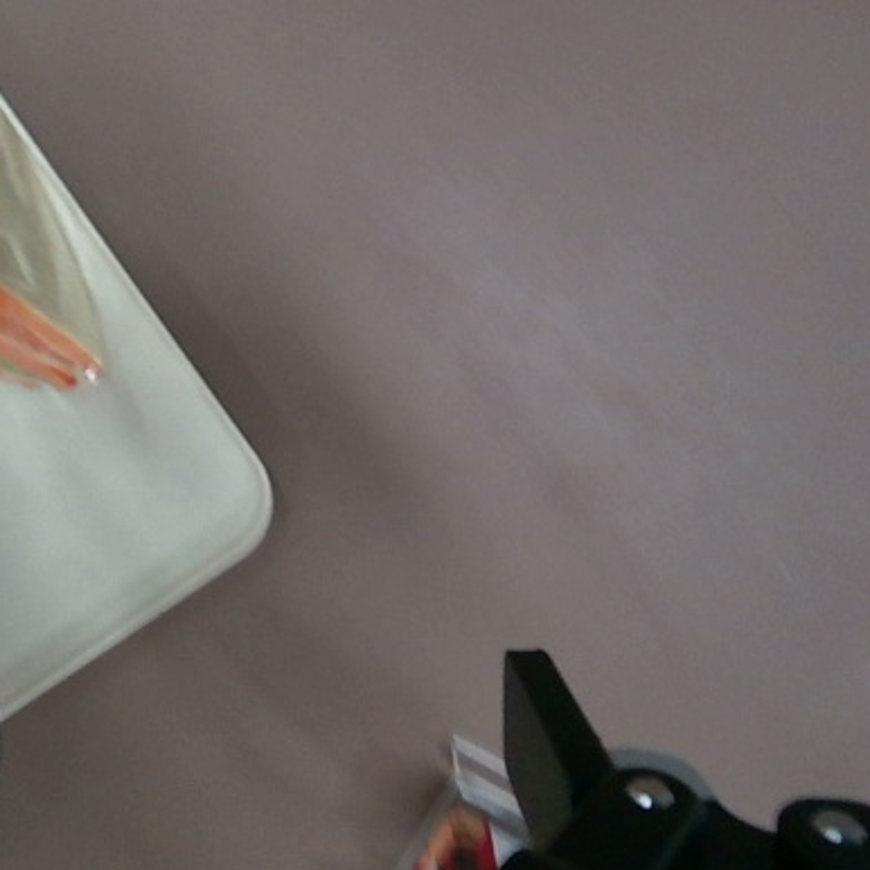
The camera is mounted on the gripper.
The sideways correction needed to align the end effector with the tray at x=23, y=524 is 13.8 centimetres to the left.
From the viewpoint of this photo, the tray at x=23, y=524 is 44.1 centimetres away.
